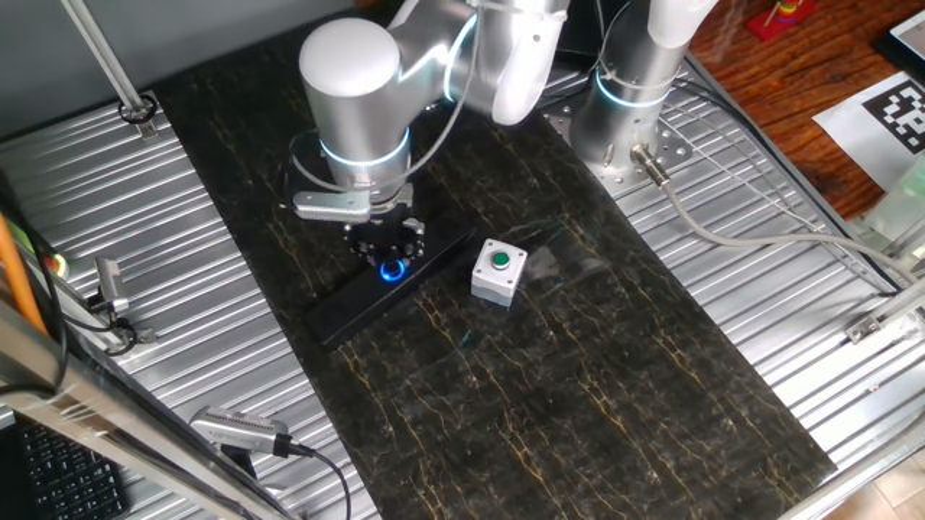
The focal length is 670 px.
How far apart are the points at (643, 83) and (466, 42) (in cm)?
45.5
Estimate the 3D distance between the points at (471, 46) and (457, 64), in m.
0.023
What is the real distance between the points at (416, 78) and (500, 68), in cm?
8.5
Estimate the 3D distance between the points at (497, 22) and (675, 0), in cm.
34.8
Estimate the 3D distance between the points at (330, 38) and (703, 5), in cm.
56.9
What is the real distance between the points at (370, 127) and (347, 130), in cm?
2.4
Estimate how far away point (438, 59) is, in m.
0.679
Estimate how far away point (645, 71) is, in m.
1.016
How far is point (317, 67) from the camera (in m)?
0.606
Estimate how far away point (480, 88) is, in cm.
68.7
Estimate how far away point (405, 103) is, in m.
0.688
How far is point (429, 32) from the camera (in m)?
0.671
